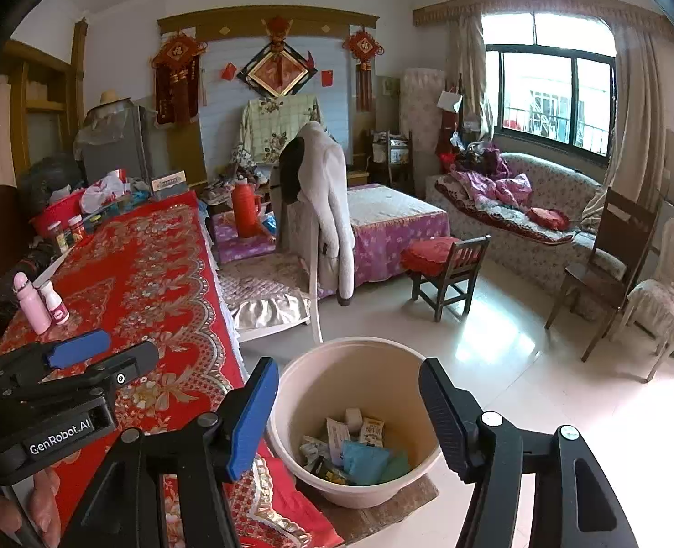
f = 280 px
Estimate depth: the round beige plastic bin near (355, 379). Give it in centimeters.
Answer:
approximately 49.6 centimeters
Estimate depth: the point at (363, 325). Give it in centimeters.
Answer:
approximately 151.6 centimeters
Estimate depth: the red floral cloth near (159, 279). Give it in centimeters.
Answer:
approximately 57.7 centimeters
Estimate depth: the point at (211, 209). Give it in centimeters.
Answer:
approximately 239.9 centimeters
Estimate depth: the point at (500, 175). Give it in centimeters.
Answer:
approximately 219.4 centimeters
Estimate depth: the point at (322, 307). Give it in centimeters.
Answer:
approximately 165.1 centimeters
